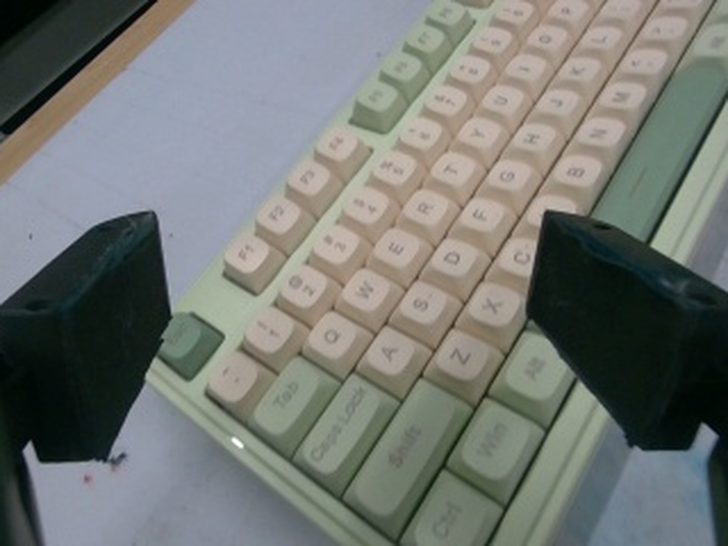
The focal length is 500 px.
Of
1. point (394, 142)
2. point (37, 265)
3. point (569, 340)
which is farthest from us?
point (37, 265)

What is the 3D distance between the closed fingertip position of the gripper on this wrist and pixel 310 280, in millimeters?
61

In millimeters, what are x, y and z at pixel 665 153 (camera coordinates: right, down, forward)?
(97, -39, 167)

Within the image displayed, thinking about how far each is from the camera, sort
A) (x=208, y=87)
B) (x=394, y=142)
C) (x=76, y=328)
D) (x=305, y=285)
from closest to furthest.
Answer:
(x=76, y=328)
(x=305, y=285)
(x=394, y=142)
(x=208, y=87)

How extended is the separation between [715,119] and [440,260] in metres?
0.109

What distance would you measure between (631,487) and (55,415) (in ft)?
0.483

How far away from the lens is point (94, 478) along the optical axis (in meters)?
0.185

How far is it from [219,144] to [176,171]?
0.030m

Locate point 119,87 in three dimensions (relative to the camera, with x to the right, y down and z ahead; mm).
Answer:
(-180, -136, 347)

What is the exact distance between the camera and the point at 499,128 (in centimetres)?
18.8

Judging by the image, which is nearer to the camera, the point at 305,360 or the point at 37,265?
the point at 305,360

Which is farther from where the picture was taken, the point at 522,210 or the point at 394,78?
the point at 394,78

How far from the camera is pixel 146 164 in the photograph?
289 mm

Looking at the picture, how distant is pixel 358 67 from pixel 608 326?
24.0 centimetres

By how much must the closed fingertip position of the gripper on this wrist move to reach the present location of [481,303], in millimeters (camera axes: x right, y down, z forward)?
(39, 14, 45)

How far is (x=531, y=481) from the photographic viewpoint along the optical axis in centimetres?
13.1

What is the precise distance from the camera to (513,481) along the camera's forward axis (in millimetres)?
129

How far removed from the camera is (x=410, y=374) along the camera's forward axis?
14.8cm

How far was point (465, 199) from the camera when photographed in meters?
0.179

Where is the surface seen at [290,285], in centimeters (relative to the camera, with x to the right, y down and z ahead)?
(-2.6, 0.4, 16.8)

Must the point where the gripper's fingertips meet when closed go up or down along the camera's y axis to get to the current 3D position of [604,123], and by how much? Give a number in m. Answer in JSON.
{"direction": "up", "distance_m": 0.047}

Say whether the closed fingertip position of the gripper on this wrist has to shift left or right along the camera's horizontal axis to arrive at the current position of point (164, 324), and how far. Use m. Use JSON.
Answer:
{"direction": "left", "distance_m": 0.037}

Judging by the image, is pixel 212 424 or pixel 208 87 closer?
pixel 212 424

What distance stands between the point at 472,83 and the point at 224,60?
20.1 cm

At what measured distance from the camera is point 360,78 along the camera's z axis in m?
0.278

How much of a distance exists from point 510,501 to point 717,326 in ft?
0.263

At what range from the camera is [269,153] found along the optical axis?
10.39 inches
